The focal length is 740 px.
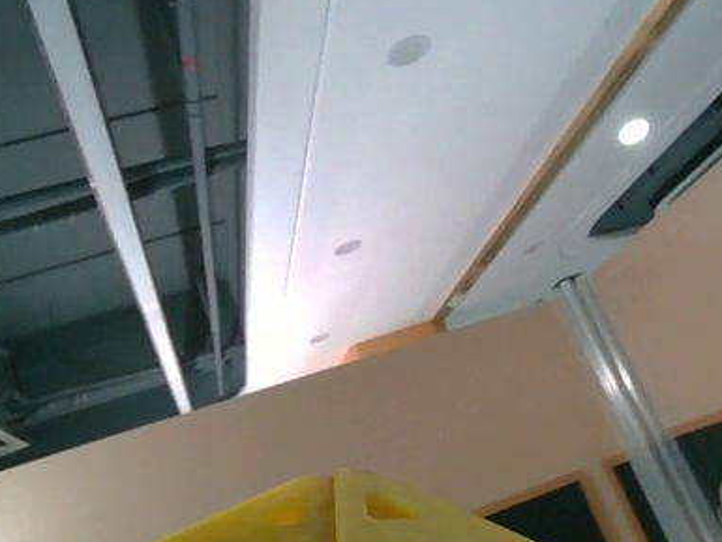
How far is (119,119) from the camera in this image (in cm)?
335.6

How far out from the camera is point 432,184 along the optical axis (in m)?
3.322

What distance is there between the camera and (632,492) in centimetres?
86.4

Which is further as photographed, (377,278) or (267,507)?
(377,278)

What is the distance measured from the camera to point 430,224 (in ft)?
12.329

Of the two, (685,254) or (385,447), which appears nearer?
(685,254)

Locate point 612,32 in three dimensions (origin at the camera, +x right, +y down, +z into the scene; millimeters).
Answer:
(909, -865, 2699)

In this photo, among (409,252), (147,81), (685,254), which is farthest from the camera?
(409,252)

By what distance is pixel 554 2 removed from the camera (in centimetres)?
236.2

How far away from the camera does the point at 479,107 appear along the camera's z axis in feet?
9.251

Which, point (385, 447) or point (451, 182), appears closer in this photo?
point (385, 447)

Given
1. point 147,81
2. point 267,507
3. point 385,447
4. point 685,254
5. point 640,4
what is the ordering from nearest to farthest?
point 267,507 → point 685,254 → point 385,447 → point 640,4 → point 147,81

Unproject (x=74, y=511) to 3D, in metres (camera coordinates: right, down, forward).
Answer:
(-0.295, 0.246, 0.751)

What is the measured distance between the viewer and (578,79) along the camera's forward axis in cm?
294.1

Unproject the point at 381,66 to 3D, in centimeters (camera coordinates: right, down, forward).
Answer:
(6.3, -64.0, 230.1)

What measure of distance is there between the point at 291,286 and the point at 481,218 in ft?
3.505

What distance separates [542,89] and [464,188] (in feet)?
2.411

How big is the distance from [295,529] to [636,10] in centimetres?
289.0

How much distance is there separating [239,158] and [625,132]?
1.948m

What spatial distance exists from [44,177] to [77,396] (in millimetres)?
2089

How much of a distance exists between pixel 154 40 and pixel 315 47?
1216 millimetres

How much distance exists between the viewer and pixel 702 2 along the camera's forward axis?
2.745m

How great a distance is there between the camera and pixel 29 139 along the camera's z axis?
320.8 centimetres
